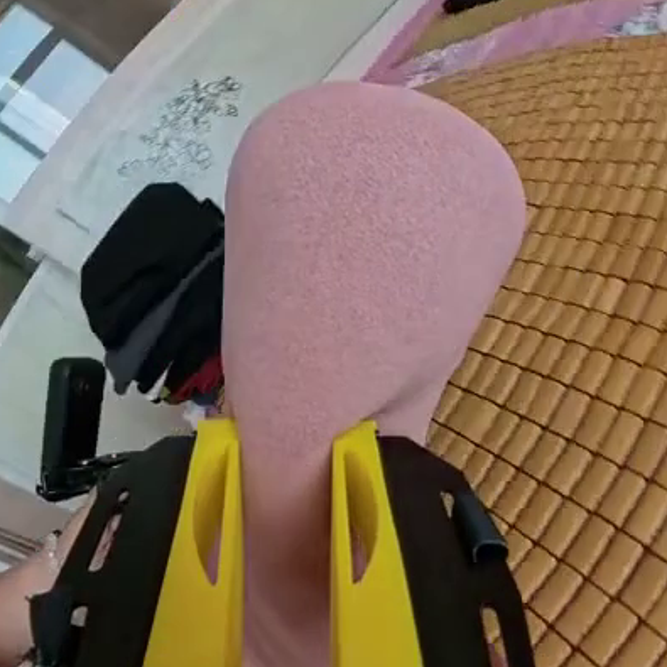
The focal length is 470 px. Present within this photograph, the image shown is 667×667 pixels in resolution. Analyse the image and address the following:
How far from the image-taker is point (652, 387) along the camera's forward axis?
31.7 cm

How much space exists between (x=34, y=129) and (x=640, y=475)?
1.459 metres

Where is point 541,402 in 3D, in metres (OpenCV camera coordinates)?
(0.176, 0.053, 0.380)

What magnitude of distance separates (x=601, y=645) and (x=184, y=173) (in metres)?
1.288

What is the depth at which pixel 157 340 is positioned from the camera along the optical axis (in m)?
0.781

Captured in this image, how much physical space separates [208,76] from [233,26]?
175 mm

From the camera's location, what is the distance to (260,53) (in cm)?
122.5

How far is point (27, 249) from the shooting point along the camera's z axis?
1.173 m

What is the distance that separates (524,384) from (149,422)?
1.272 m

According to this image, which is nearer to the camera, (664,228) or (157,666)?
(157,666)

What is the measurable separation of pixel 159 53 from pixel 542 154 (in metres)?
1.045

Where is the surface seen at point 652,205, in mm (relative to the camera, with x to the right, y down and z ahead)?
(322, -140, 422)

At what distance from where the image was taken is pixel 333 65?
1307 mm

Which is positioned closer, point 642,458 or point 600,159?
point 642,458

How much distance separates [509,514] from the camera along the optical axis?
1.113ft

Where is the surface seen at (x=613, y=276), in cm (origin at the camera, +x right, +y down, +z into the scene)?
(26.1, -6.1, 40.7)

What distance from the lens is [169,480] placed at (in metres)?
0.088

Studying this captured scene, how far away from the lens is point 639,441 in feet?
0.984

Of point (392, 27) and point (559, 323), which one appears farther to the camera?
point (392, 27)

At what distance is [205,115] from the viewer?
120.1 cm

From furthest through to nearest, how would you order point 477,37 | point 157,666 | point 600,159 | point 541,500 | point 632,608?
1. point 477,37
2. point 600,159
3. point 541,500
4. point 632,608
5. point 157,666

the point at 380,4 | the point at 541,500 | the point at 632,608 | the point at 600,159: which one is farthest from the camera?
the point at 380,4

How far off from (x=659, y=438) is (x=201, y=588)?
1.117 ft
